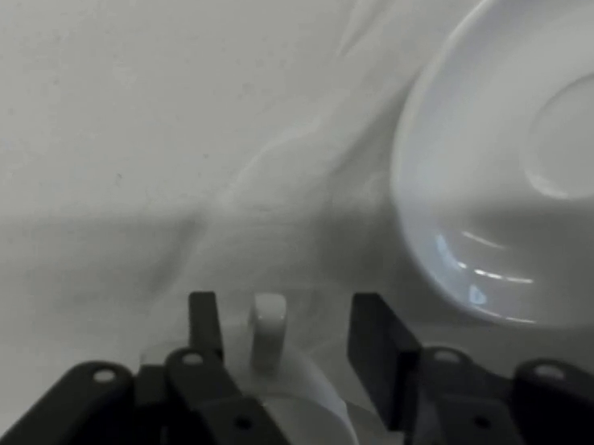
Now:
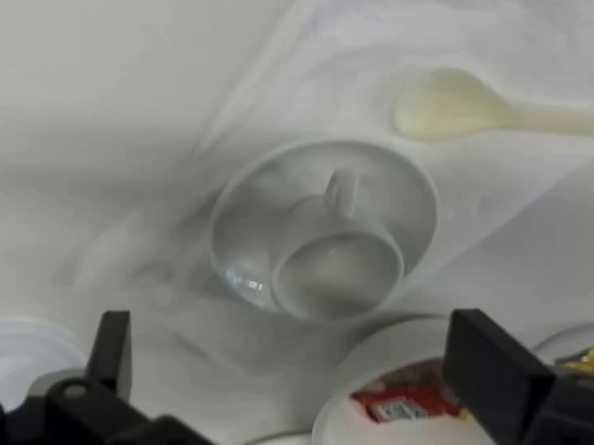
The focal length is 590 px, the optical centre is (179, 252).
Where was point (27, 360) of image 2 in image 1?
out of view
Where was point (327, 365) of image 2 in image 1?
out of view
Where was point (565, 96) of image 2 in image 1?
out of view
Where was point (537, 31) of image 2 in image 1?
out of view
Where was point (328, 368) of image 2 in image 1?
out of view
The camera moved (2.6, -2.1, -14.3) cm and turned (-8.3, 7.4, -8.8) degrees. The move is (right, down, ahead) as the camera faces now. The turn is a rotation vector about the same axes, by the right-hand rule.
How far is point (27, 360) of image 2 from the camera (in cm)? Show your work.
Match in image 1: out of view, so can't triangulate
Depth ≈ 38.4 cm
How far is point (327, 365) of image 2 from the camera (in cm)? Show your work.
Match in image 1: out of view, so can't triangulate
Depth ≈ 40.1 cm
